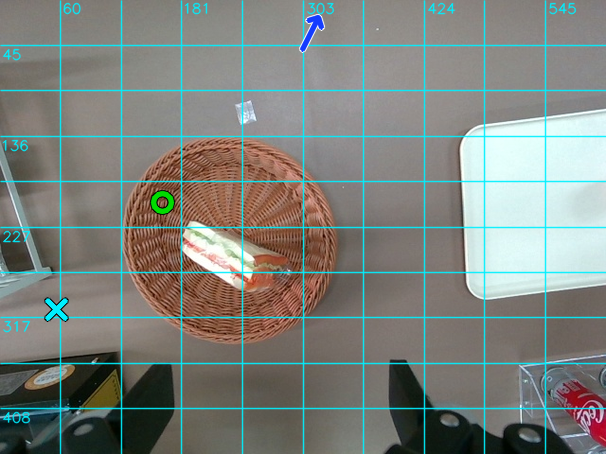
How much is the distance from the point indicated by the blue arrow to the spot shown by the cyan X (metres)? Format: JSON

{"answer_m": 0.601}

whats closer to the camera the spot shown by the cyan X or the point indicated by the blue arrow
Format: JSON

{"answer": "point indicated by the blue arrow"}

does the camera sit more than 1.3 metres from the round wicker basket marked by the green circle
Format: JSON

{"answer": false}

